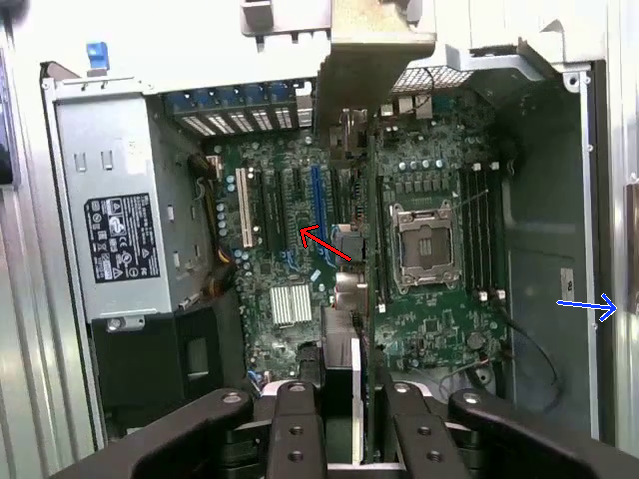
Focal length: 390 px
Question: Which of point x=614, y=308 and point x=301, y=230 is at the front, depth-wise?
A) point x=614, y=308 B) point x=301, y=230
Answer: A

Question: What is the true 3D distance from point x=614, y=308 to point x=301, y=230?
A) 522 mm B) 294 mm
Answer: B

